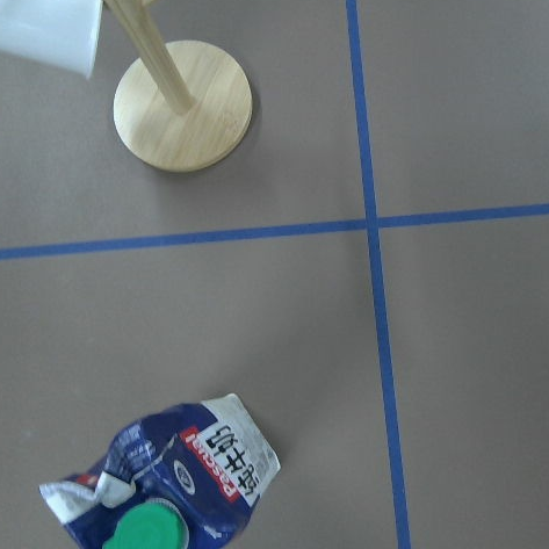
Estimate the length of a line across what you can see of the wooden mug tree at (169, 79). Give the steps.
Actual size ≈ 11.5 cm
Endpoints: (120, 84), (242, 72)
Size in the image = √((242 - 120)² + (84 - 72)²) = 123 px
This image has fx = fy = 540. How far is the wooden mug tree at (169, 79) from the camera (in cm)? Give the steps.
Depth = focal length · actual size / size in the image = 540 · 11.5 / 123 = 50.5 cm
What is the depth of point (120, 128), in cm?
49.6
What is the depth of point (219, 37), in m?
0.528
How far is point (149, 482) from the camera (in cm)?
26.9
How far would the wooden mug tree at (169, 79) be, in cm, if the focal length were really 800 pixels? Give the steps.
Depth = focal length · actual size / size in the image = 800 · 11.5 / 123 = 74.8 cm
